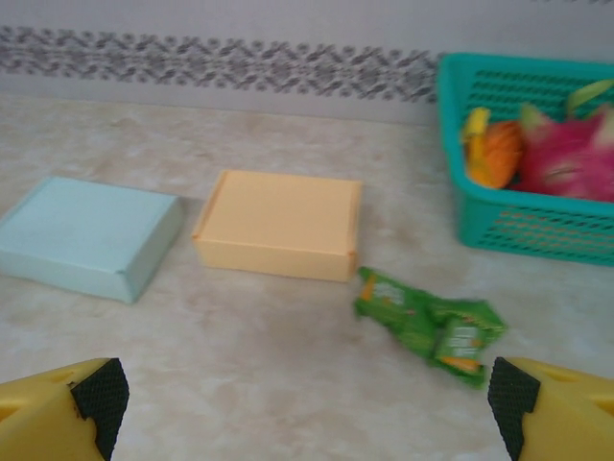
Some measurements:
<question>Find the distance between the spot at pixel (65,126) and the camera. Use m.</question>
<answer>Approximately 0.544 m.</answer>
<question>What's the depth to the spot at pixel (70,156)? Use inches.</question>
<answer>19.6 in from the camera.</answer>
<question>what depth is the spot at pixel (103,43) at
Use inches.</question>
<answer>20.4 in, roughly.</answer>
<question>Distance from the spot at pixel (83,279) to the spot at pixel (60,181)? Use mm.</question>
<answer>Around 129 mm.</answer>
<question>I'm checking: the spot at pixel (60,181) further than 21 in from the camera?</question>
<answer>no</answer>
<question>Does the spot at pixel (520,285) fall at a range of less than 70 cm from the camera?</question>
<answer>yes</answer>
